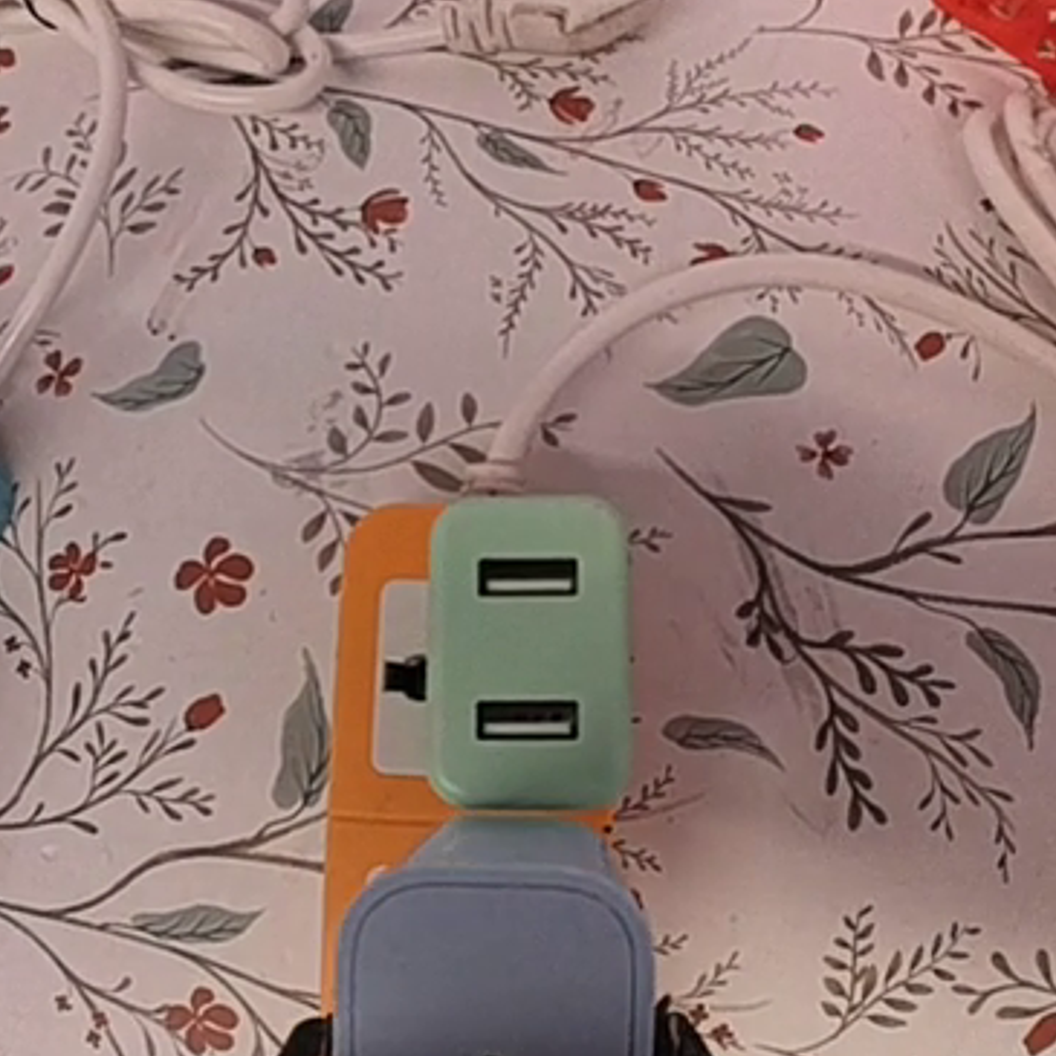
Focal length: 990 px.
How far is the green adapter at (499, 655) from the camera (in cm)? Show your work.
Physical size ≈ 2.5 cm
Edges: (429, 655), (629, 655)
Size in the image = 629 - 429 = 200 px
Depth = focal length × physical size / size in the image = 990 × 2.5 / 200 = 12.4 cm
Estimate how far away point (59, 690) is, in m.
0.20
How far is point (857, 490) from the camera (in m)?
0.20
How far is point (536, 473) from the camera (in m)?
0.20
